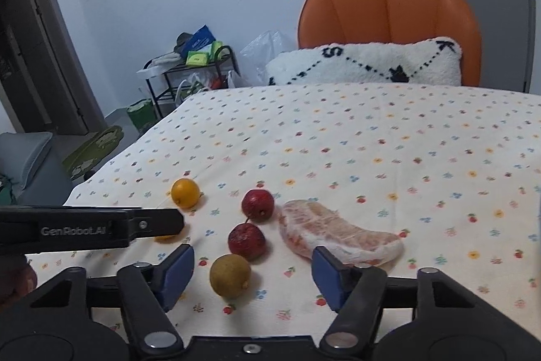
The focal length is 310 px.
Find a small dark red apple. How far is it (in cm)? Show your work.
Pixel: (258, 203)
Edges: (241, 205), (274, 205)
Span in pixels = 274 - 241 = 33 px
Physical span ≈ 2.4 cm
Depth = focal length * physical span / span in pixels = 310 * 2.4 / 33 = 22.5 cm
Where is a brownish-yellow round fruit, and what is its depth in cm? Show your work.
Pixel: (230, 270)
Edges: (209, 276), (249, 276)
Span in pixels = 249 - 209 = 40 px
Physical span ≈ 2.4 cm
Depth = focal length * physical span / span in pixels = 310 * 2.4 / 40 = 18.6 cm
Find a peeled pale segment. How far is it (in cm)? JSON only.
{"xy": [308, 226], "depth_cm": 19.1}
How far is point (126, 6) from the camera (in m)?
1.951
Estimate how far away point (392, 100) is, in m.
0.342
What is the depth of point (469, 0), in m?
1.116
